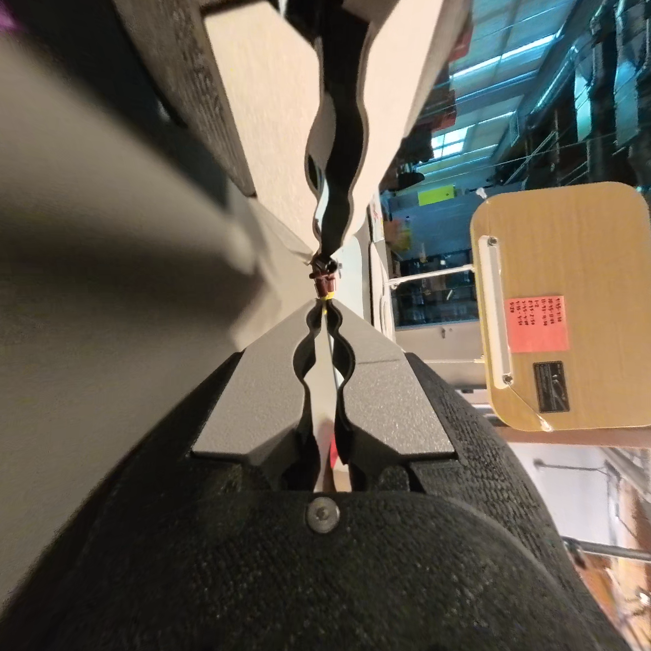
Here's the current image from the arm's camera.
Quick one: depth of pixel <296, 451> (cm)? Depth: 7.3 centimeters.
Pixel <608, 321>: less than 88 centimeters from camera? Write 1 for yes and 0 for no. 1
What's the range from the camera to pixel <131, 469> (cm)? Close to 6.1 centimeters.
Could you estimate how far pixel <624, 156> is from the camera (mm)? 2893 millimeters.
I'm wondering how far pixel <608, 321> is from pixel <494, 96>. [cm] About 637.9 centimeters, straight-line.
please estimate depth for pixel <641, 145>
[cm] Roughly 251.5 centimeters from the viewpoint.
